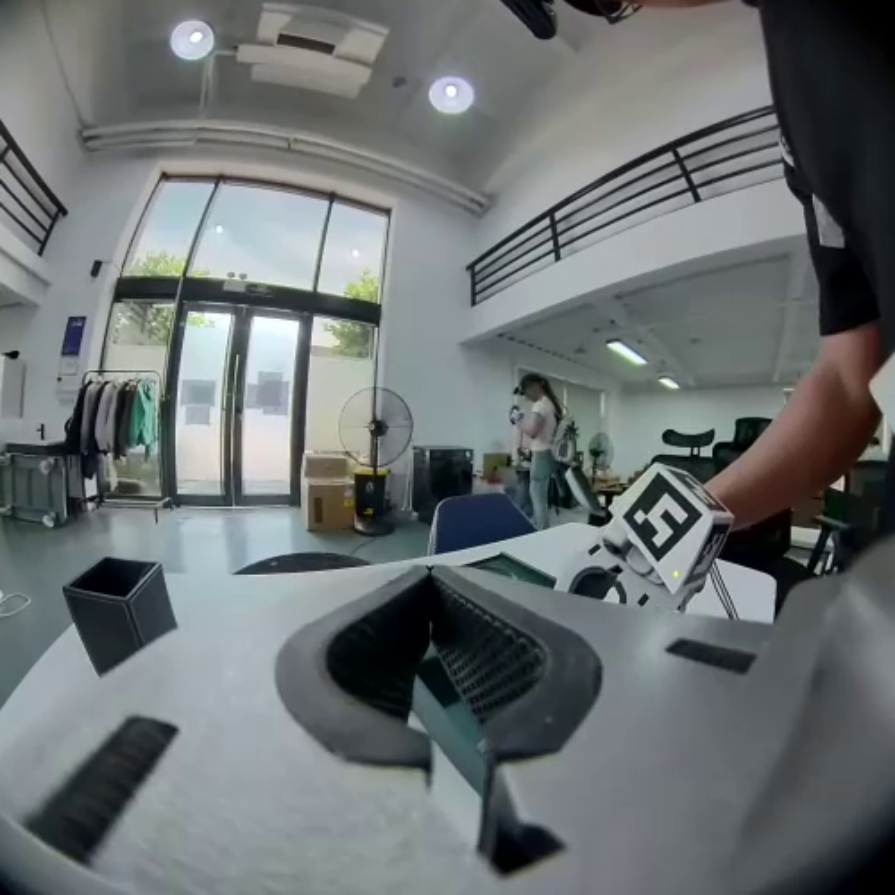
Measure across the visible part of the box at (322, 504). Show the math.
Actual size ~ 53.6 cm
Edges: (301, 504), (353, 504)
Size in the image = 353 - 301 = 52 px
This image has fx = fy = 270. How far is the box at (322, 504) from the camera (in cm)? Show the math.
Distance = focal length * actual size / size in the image = 270 * 53.6 / 52 = 278.3 cm
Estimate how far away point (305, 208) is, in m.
3.108
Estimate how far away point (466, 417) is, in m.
4.198
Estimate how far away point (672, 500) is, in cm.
17.2
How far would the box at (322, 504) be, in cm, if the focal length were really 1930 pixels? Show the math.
Distance = focal length * actual size / size in the image = 1930 * 53.6 / 52 = 1989.4 cm
